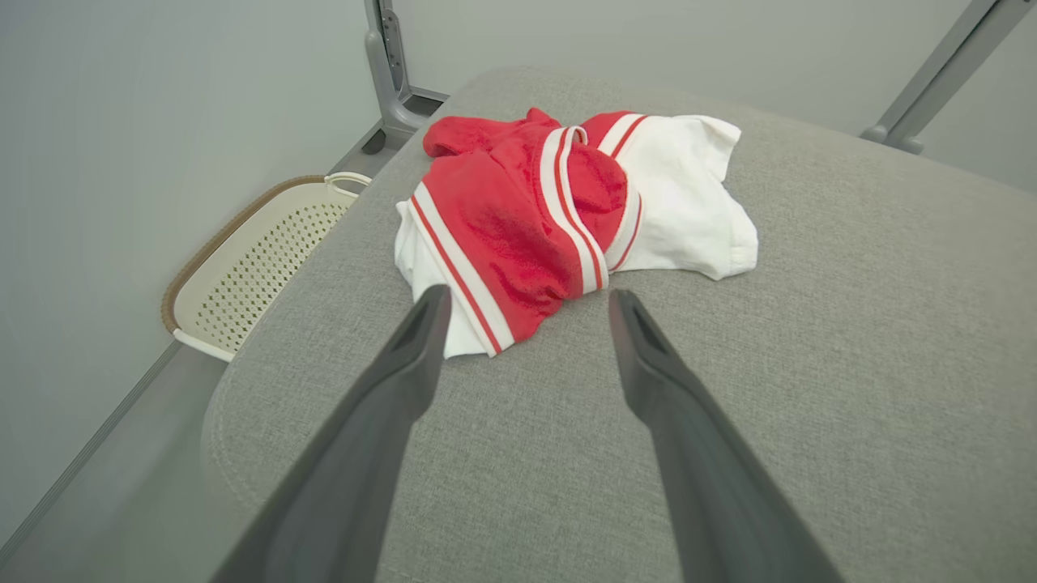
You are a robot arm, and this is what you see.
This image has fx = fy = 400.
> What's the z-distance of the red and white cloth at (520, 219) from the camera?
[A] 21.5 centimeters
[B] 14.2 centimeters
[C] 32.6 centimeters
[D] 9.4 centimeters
[A] 21.5 centimeters
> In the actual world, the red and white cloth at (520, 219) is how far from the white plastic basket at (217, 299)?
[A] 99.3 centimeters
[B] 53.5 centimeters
[B] 53.5 centimeters
